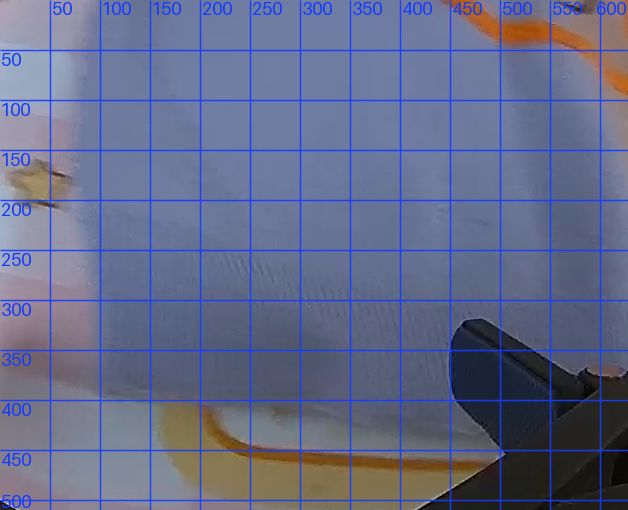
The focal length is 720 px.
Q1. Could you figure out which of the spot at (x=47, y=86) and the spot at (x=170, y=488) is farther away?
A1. The spot at (x=47, y=86).

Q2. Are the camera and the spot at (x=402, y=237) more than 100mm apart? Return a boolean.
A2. True

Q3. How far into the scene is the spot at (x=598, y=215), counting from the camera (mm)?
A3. Approximately 229mm.

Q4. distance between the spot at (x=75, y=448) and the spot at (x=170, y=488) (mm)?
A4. Approximately 24mm.

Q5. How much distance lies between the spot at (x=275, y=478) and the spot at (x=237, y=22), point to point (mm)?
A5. Approximately 145mm.

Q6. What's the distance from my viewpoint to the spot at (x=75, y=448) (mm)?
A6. Approximately 156mm.

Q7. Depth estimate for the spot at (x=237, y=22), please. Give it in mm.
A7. Approximately 229mm.

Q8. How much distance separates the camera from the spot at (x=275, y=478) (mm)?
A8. Approximately 169mm.

